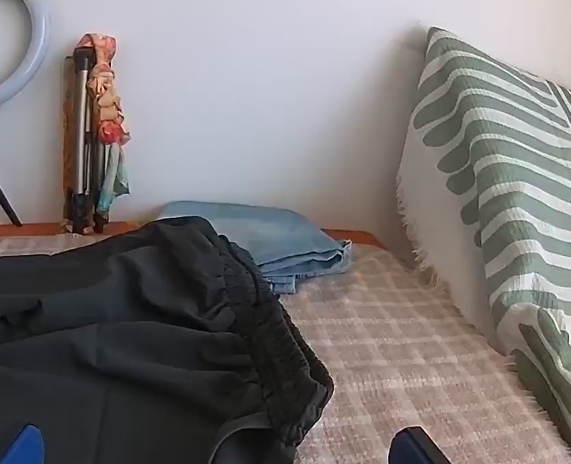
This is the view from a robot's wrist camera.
> Guess how far the single elastic waistband at 269,334 is from the lens. (in cm)
Estimated at 36.3 centimetres.
> In this photo, does the pink checked bedcover at 378,375 lie less than 60 centimetres from the point the shot was taken from?
Yes
> Estimate how far the single elastic waistband at 269,334 lies from the pink checked bedcover at 378,375 in the physical scene. (in cm)
Around 12.0 centimetres, point to point.
> When you look at this photo, can you tell me which of the two, the point at 285,316 or the point at 240,20, is positioned farther away from the camera that took it?
The point at 240,20 is the more distant one.
> distance from camera to the point at 307,452 (cm)?
28.9 centimetres from the camera.
> How far do you reckon the point at 315,57 is from the point at 240,20 (cm)?
Around 14.2 centimetres.
